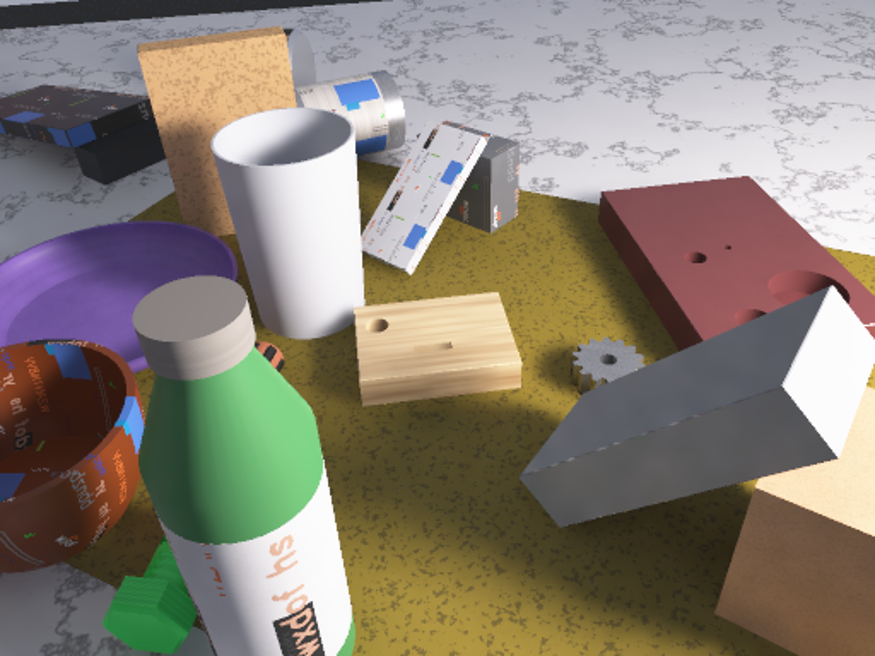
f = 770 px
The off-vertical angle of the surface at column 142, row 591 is 90°.
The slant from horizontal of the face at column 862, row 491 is 0°.
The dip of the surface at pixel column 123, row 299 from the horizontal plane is 0°.
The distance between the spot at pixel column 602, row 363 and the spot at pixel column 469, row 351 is 0.073 m.
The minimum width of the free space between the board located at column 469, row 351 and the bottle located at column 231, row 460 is 0.109 m.
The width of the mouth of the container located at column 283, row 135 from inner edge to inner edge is 0.074 m.
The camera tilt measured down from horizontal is 38°.
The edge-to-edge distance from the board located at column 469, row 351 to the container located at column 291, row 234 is 0.007 m.
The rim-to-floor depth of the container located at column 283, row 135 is 0.109 m.
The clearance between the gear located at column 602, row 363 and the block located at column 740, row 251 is 0.030 m.
